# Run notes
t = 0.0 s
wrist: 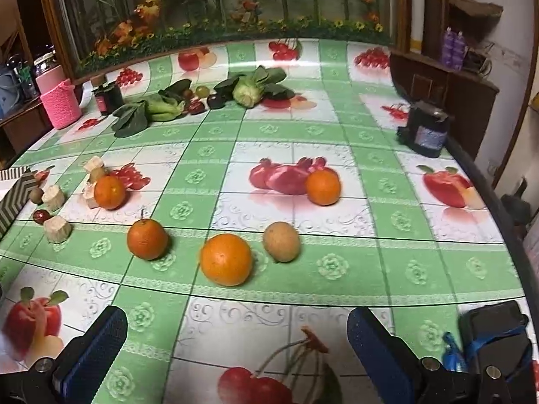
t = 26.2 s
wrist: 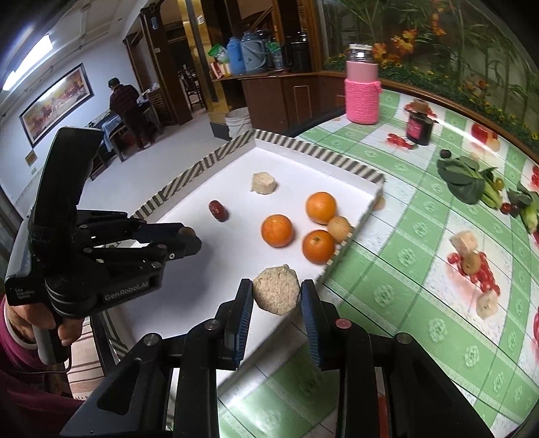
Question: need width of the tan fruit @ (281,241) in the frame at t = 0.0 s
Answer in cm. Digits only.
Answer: 2.5

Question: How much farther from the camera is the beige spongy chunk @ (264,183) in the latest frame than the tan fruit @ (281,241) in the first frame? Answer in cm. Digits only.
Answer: 7.9

